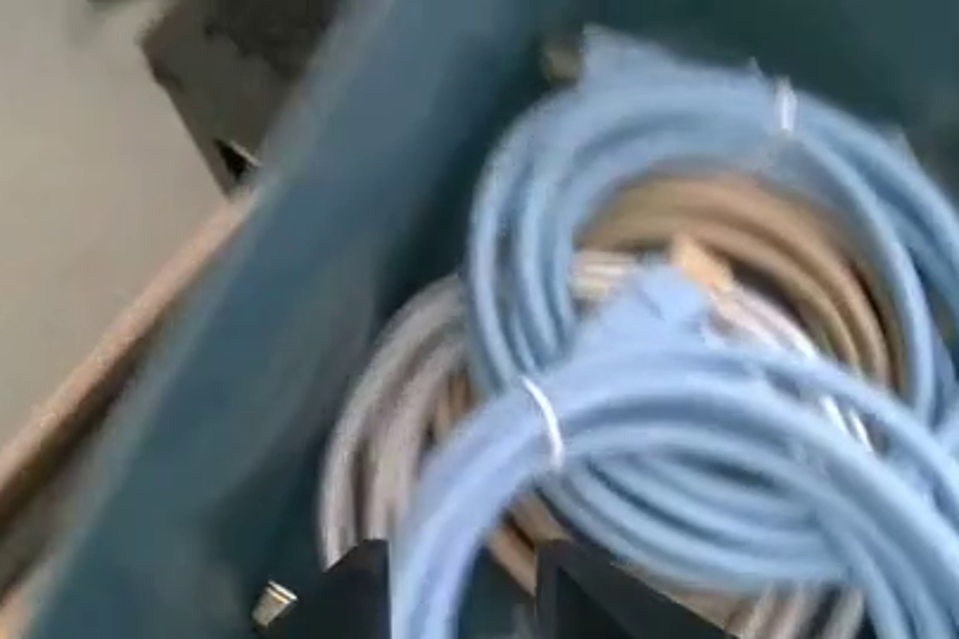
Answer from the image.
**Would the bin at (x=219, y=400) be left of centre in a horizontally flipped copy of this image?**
No.

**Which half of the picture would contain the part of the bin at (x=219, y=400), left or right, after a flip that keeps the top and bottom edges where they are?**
Right.

